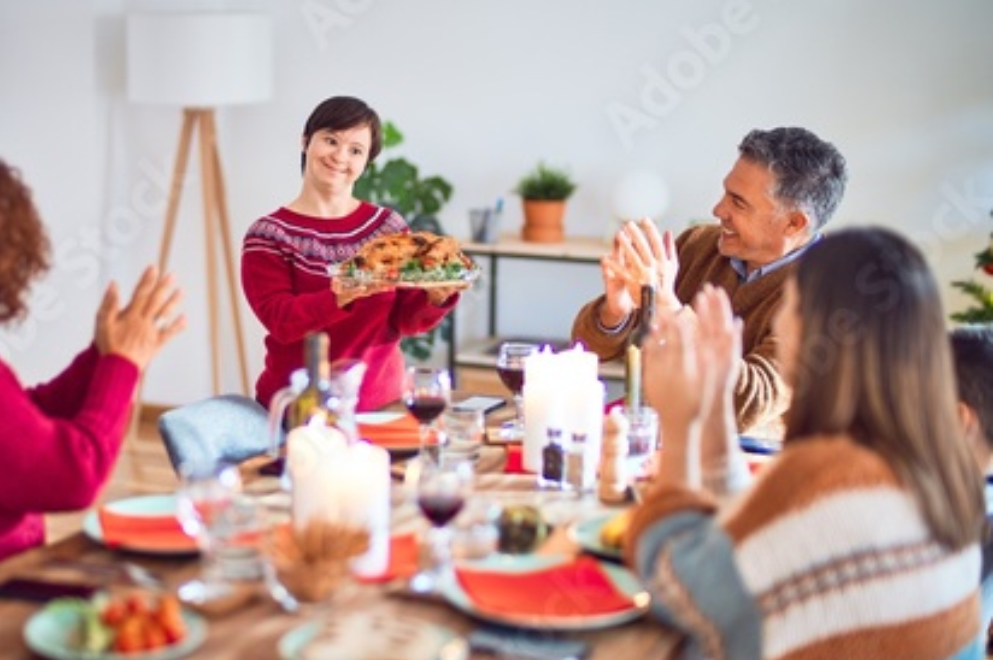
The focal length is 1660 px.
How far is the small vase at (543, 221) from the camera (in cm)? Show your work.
Edges: (523, 221), (563, 221)
True span ≈ 12.9 cm
Span in the image = 563 - 523 = 40 px
Depth = focal length · true span / span in the image = 1660 · 12.9 / 40 = 535.4 cm
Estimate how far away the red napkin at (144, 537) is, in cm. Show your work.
Edges: (99, 527), (195, 542)
True span ≈ 14.0 cm
Span in the image = √((195 - 99)² + (542 - 527)²) = 97 px
Depth = focal length · true span / span in the image = 1660 · 14.0 / 97 = 239.6 cm
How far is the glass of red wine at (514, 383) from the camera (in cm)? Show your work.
Edges: (529, 343), (510, 435)
True span ≈ 17.1 cm
Span in the image = √((529 - 510)² + (435 - 343)²) = 94 px
Depth = focal length · true span / span in the image = 1660 · 17.1 / 94 = 302.0 cm
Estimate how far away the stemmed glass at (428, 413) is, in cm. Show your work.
Edges: (432, 367), (426, 460)
True span ≈ 15.5 cm
Span in the image = √((432 - 426)² + (460 - 367)²) = 93 px
Depth = focal length · true span / span in the image = 1660 · 15.5 / 93 = 276.7 cm
